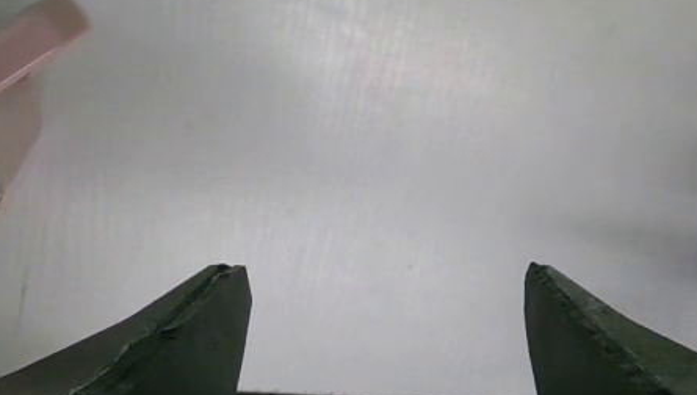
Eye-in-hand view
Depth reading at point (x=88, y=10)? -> 11.8 in.
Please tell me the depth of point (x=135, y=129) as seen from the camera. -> 12.6 in.
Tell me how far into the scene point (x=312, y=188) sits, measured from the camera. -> 13.6 in.
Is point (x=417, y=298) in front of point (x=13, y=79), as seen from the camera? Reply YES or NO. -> NO.
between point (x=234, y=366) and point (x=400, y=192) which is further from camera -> Point (x=400, y=192).
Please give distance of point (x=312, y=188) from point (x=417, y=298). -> 3.5 in.
